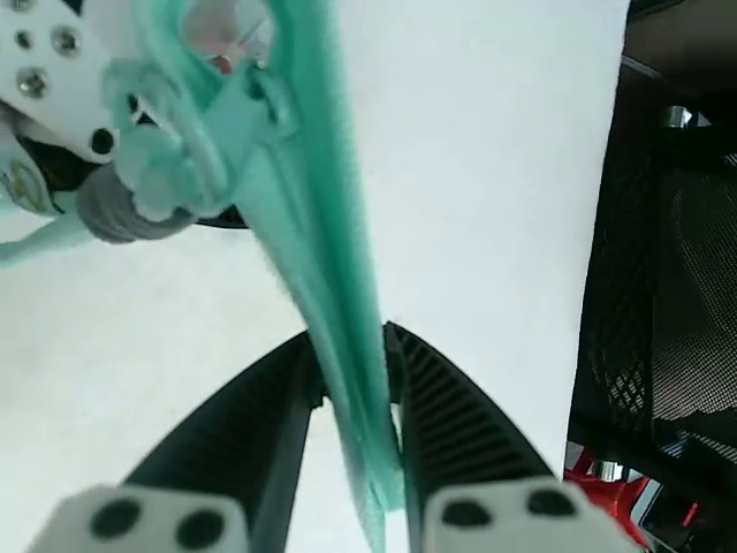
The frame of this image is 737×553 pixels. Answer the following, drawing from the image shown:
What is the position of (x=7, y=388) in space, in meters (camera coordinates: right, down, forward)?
(-0.184, 0.055, 0.255)

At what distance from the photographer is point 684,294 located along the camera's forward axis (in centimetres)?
59.5

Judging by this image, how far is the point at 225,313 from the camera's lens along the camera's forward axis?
31.1cm

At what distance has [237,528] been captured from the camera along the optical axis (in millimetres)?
70

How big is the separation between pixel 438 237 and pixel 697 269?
37.3cm

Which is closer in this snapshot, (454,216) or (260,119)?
(260,119)

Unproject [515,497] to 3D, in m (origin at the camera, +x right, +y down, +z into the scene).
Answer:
(0.019, 0.032, 0.076)

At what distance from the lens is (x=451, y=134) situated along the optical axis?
15.44 inches

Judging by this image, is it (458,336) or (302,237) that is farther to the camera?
(458,336)

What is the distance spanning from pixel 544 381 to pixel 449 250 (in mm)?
165

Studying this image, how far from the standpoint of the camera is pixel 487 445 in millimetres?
93

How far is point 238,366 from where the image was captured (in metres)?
0.319

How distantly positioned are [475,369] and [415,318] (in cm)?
7.7

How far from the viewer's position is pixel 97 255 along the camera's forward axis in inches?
10.72

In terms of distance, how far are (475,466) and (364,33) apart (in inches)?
12.69

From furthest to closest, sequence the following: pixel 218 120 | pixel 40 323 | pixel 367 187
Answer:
pixel 367 187 → pixel 40 323 → pixel 218 120

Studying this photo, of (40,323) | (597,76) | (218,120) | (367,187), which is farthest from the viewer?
(597,76)

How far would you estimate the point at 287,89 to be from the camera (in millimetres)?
95

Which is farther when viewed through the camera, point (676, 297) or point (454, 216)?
point (676, 297)

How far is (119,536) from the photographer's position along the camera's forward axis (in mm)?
68

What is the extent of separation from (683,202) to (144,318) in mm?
599

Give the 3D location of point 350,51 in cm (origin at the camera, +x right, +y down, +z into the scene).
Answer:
(-2.0, -14.8, 34.1)

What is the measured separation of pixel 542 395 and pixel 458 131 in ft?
0.813
